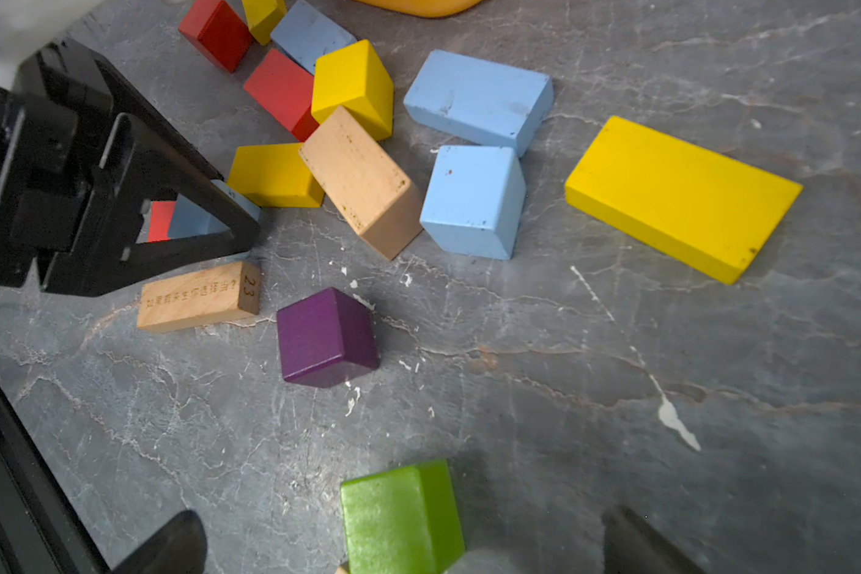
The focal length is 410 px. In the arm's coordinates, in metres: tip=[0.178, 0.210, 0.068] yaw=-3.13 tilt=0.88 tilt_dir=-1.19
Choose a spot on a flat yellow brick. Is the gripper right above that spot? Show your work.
Flat yellow brick: pixel (679, 195)
Spot straight below the gripper: (473, 500)
Error right in the image ≈ 0.077 m
Error up in the image ≈ 0.089 m
Image right, in the arm's axes = (cos(yaw), sin(yaw)) = (cos(-3.13), sin(-3.13)) = (-1.000, -0.012)
Image up, in the arm's axes = (-sin(yaw), cos(yaw)) = (0.012, -1.000)
Move = error right * image right + error up * image up = 0.077 * (-1.000, -0.012) + 0.089 * (0.012, -1.000) = (-0.076, -0.090) m
Target = tip + move = (0.178, 0.210) + (-0.076, -0.090) = (0.102, 0.120) m
Distance to move = sqrt((-0.076)^2 + (-0.090)^2) = 0.118 m
Lined up (within 0.02 m)? 0.118 >= 0.02, so no
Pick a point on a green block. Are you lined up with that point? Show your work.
Green block: pixel (399, 524)
Spot straight below the gripper: (473, 500)
Error right in the image ≈ -0.016 m
Error up in the image ≈ -0.005 m
Image right, in the arm's axes = (cos(yaw), sin(yaw)) = (cos(-3.13), sin(-3.13)) = (-1.000, -0.012)
Image up, in the arm's axes = (-sin(yaw), cos(yaw)) = (0.012, -1.000)
Move = error right * image right + error up * image up = -0.016 * (-1.000, -0.012) + (-0.005) * (0.012, -1.000) = (0.016, 0.005) m
Target = tip + move = (0.178, 0.210) + (0.016, 0.005) = (0.194, 0.215) m
Distance to move = sqrt(0.016^2 + 0.005^2) = 0.017 m
Lined up (within 0.02 m)? 0.017 < 0.02, so yes
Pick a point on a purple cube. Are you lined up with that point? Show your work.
Purple cube: pixel (327, 338)
Spot straight below the gripper: (473, 500)
Error right in the image ≈ -0.045 m
Error up in the image ≈ 0.053 m
Image right, in the arm's axes = (cos(yaw), sin(yaw)) = (cos(-3.13), sin(-3.13)) = (-1.000, -0.012)
Image up, in the arm's axes = (-sin(yaw), cos(yaw)) = (0.012, -1.000)
Move = error right * image right + error up * image up = -0.045 * (-1.000, -0.012) + 0.053 * (0.012, -1.000) = (0.046, -0.052) m
Target = tip + move = (0.178, 0.210) + (0.046, -0.052) = (0.224, 0.158) m
Distance to move = sqrt(0.046^2 + (-0.052)^2) = 0.069 m
Lined up (within 0.02 m)? 0.069 >= 0.02, so no
